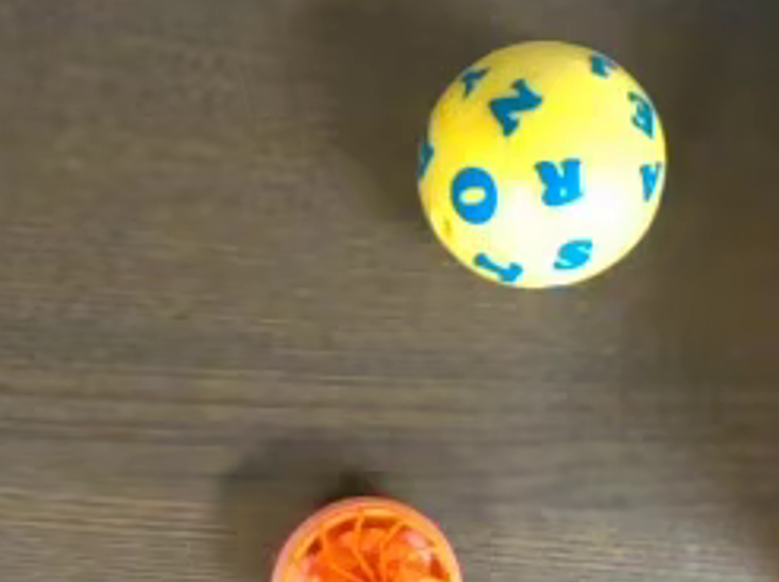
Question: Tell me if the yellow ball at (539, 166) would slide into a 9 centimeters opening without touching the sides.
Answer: Yes

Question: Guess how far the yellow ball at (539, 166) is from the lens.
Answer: 25 centimeters

